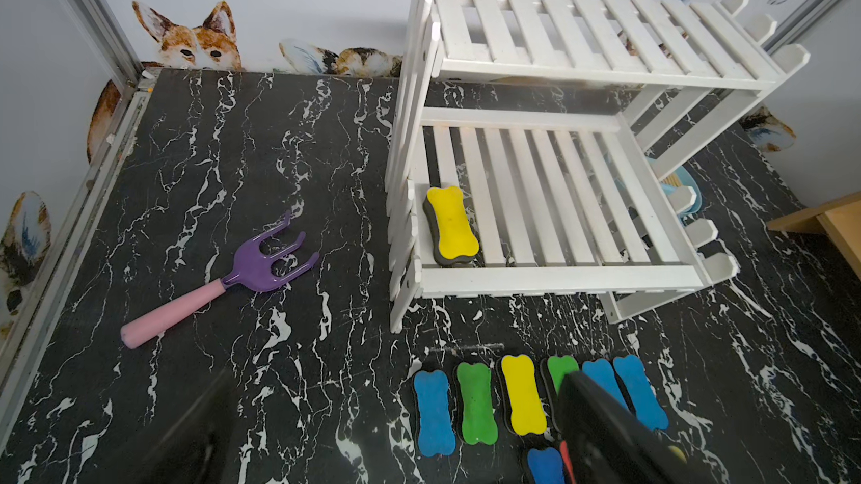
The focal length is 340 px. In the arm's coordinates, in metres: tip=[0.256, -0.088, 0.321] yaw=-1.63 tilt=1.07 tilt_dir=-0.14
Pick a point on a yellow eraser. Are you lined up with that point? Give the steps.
Yellow eraser: at (456, 243)
Spot straight below the gripper: (358, 427)
Offset right in the picture: about 0.073 m
Offset up in the picture: about 0.125 m
Picture right, in the arm's axes = (cos(yaw), sin(yaw)) = (cos(-1.63), sin(-1.63)) = (-0.059, -0.998)
Picture up, in the arm's axes = (-sin(yaw), cos(yaw)) = (0.998, -0.059)
Move = offset right * picture right + offset up * picture up = 0.073 * (-0.059, -0.998) + 0.125 * (0.998, -0.059) = (0.120, -0.080) m
New position = tip + move = (0.256, -0.088) + (0.120, -0.080) = (0.376, -0.168) m
Distance to move = sqrt(0.120^2 + (-0.080)^2) = 0.144 m
Lined up (within 0.02 m)? 0.144 >= 0.02, so no
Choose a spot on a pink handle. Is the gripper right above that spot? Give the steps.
Pink handle: at (167, 315)
Spot straight below the gripper: (358, 427)
Offset right in the picture: about -0.211 m
Offset up in the picture: about 0.097 m
Picture right, in the arm's axes = (cos(yaw), sin(yaw)) = (cos(-1.63), sin(-1.63)) = (-0.059, -0.998)
Picture up, in the arm's axes = (-sin(yaw), cos(yaw)) = (0.998, -0.059)
Move = offset right * picture right + offset up * picture up = -0.211 * (-0.059, -0.998) + 0.097 * (0.998, -0.059) = (0.109, 0.205) m
New position = tip + move = (0.256, -0.088) + (0.109, 0.205) = (0.365, 0.117) m
Distance to move = sqrt(0.109^2 + 0.205^2) = 0.232 m
Lined up (within 0.02 m)? 0.232 >= 0.02, so no
